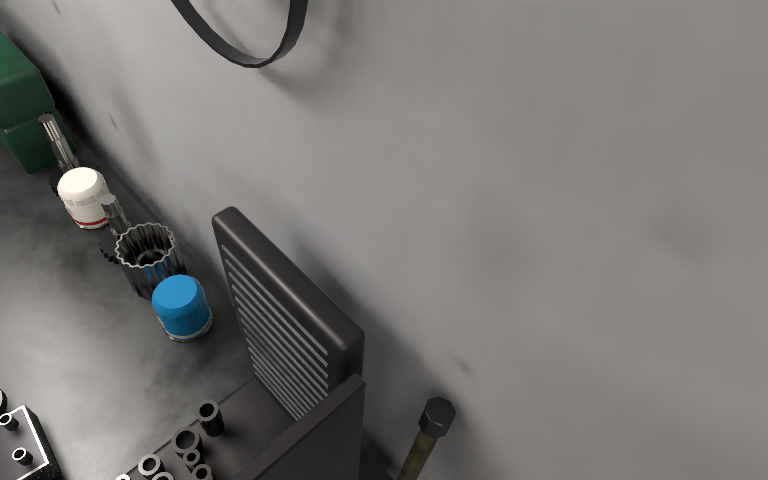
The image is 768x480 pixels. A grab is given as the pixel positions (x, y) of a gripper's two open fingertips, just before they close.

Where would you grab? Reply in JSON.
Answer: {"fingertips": [[152, 316], [210, 293]]}

